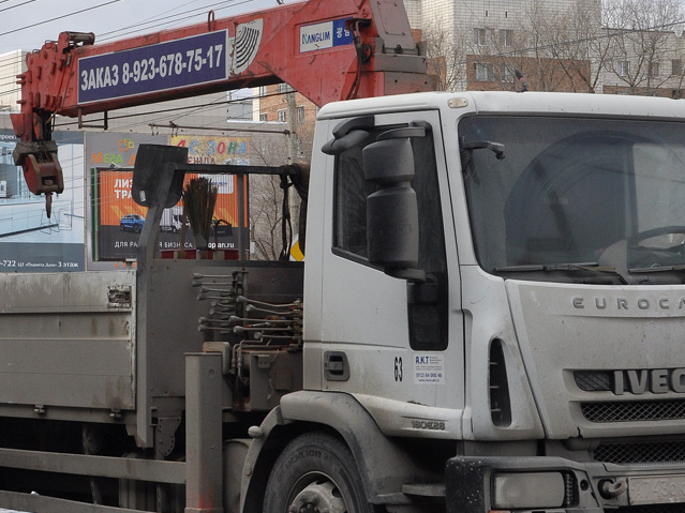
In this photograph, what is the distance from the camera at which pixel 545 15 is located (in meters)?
48.5

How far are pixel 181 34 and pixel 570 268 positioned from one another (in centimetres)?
442

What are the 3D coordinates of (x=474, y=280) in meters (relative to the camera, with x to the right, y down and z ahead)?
(0.58, 0.10, 6.88)

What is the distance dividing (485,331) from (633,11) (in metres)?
41.5

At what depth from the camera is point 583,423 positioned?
685 centimetres

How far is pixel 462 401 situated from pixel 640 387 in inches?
31.7

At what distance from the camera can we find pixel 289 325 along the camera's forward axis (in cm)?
812

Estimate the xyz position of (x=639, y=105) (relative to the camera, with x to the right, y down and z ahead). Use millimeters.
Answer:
(1427, -727, 7507)

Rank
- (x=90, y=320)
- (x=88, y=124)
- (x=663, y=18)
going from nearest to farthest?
1. (x=90, y=320)
2. (x=88, y=124)
3. (x=663, y=18)

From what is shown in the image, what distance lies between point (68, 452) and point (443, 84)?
104 feet

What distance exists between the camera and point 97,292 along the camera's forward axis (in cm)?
840

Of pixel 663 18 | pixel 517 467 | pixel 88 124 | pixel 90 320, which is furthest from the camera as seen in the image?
pixel 663 18

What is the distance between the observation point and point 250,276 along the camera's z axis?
838cm

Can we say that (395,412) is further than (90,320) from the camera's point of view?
No

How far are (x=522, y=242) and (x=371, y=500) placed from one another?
1.35 meters

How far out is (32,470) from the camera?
9.47 meters

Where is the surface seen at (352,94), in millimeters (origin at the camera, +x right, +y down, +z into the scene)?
(55, -936, 8940)

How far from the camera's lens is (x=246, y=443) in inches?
312

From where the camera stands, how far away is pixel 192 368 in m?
7.95

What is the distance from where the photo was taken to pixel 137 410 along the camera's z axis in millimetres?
8155

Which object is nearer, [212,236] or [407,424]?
[407,424]

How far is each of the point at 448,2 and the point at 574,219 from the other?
62.7 meters

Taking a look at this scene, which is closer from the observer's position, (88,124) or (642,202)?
(642,202)
